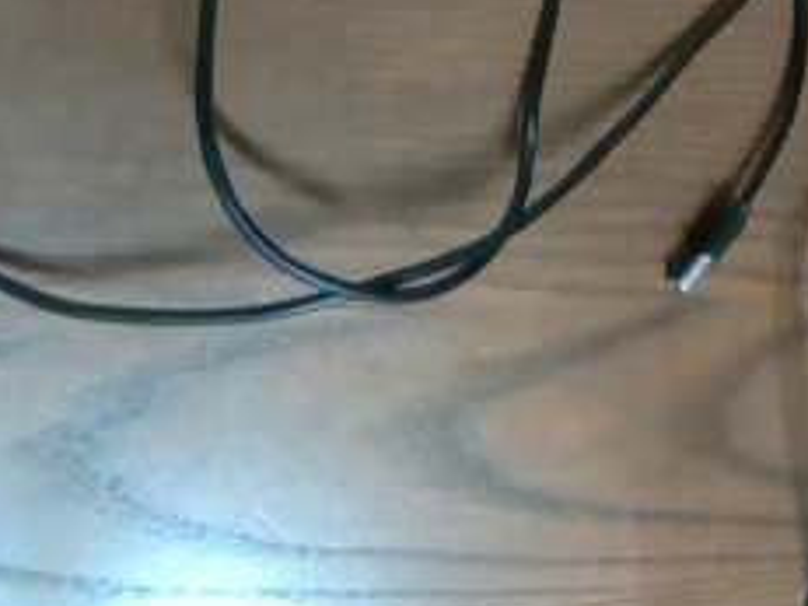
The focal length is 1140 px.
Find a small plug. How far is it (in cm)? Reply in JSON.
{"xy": [718, 225], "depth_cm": 37.5}
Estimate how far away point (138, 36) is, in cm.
32.5
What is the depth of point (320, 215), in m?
0.344
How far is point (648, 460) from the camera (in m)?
0.381
